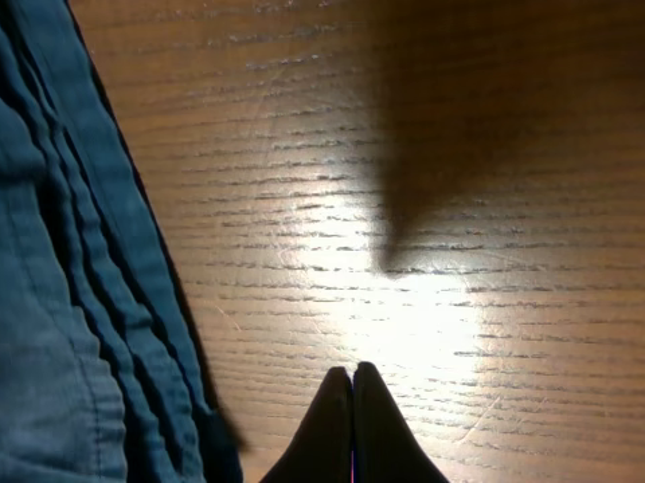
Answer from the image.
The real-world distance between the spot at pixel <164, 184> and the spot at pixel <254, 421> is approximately 8.7 cm.
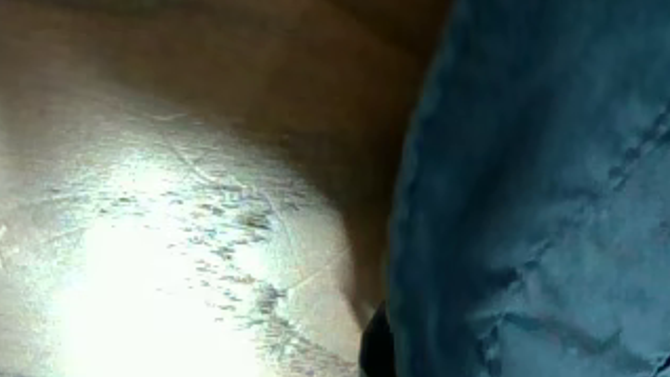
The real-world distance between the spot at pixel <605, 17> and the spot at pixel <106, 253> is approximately 8.3 cm.
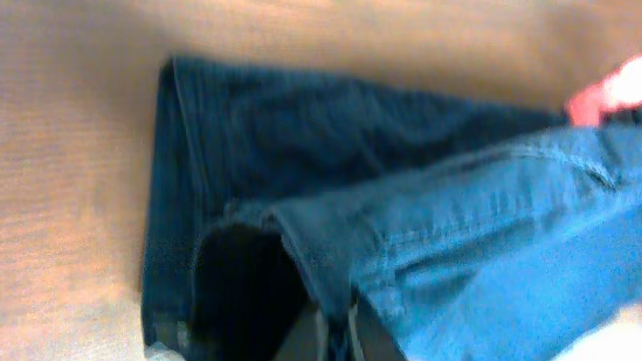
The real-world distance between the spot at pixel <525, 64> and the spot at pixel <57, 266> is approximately 54.1 cm.
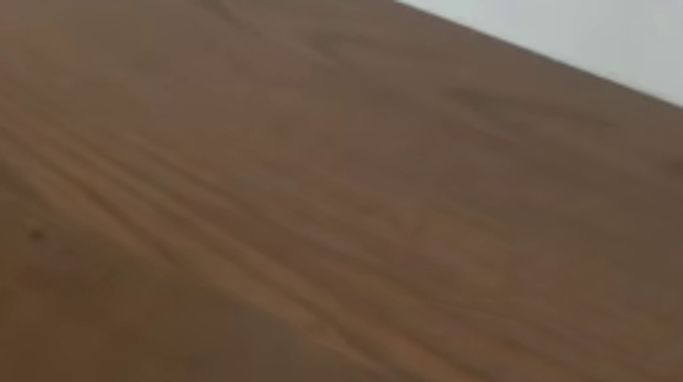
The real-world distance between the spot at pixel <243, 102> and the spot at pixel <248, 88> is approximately 1.5 cm.
